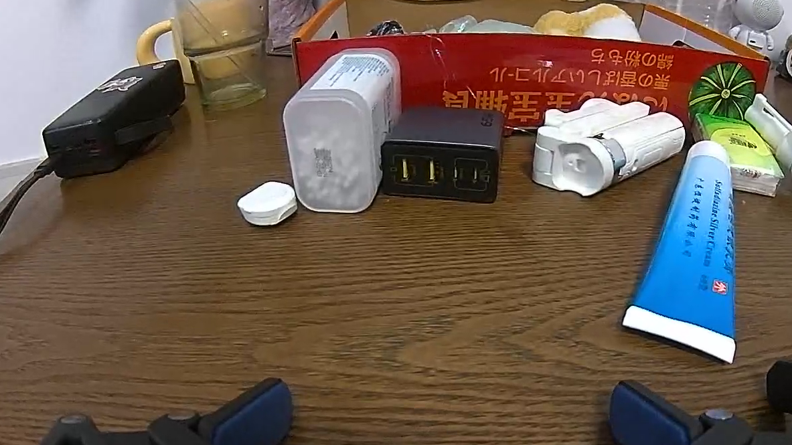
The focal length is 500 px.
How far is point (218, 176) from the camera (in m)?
0.282
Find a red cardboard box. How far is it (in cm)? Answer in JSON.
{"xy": [525, 75], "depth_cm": 29.3}
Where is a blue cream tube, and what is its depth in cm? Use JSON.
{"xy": [692, 243], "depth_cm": 20.4}
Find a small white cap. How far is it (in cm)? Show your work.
Location: (267, 204)
Opposite edges: (243, 218), (294, 191)
Apparent size = √((294 − 243)² + (218 − 191)²) = 58 px
Physical size ≈ 2.9 cm
Distance = focal length × physical size ÷ apparent size = 500 × 2.9 ÷ 58 = 25.0 cm
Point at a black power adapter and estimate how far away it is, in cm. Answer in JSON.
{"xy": [113, 119], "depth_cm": 28.2}
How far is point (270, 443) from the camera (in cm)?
12.4
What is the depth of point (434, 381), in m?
0.167
